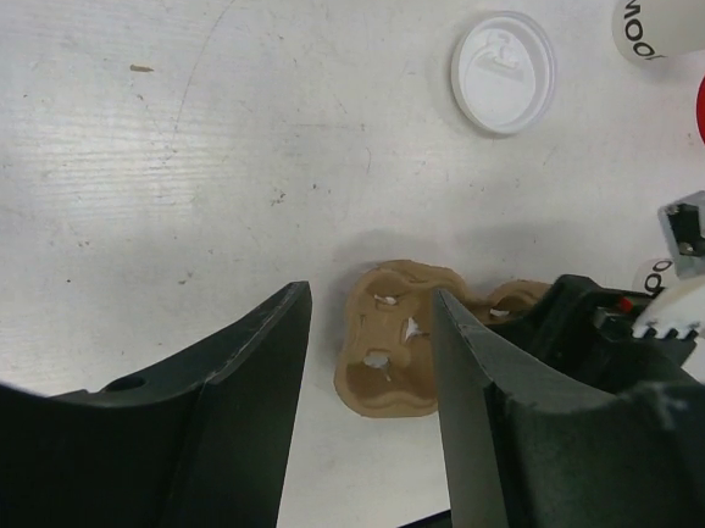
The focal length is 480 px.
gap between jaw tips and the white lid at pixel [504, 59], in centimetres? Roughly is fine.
About 31 centimetres
